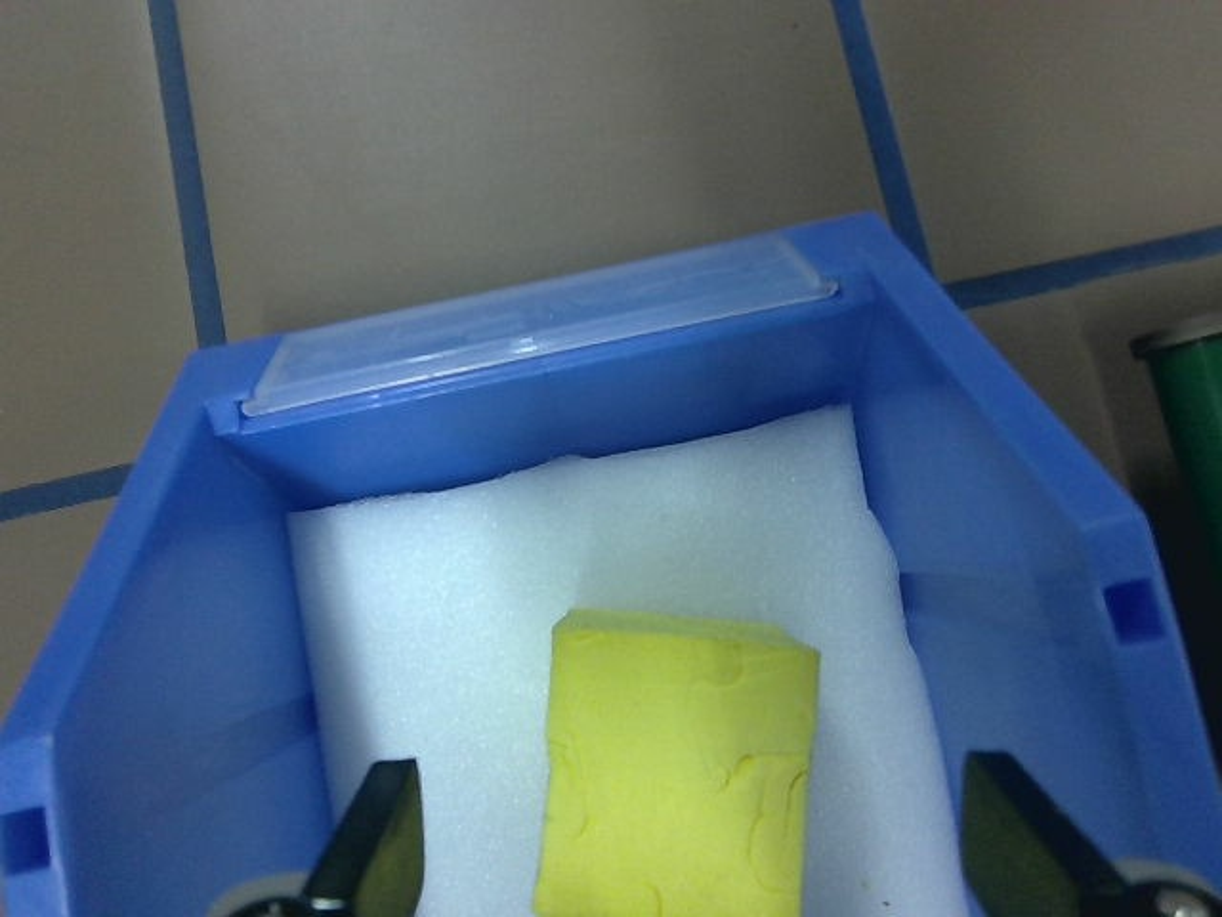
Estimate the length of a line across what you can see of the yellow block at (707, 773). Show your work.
Actual size ≈ 5.5 cm
Opposite edges: (551, 761), (808, 782)
Apparent size = √((808 - 551)² + (782 - 761)²) = 258 px
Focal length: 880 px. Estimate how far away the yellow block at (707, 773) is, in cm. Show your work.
Depth = focal length × actual size / apparent size = 880 × 5.5 / 258 = 18.8 cm
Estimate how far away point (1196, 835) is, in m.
0.143
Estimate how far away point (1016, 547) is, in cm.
17.4
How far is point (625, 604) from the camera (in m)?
0.256
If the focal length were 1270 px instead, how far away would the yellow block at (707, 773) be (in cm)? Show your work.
Depth = focal length × actual size / apparent size = 1270 × 5.5 / 258 = 27.1 cm
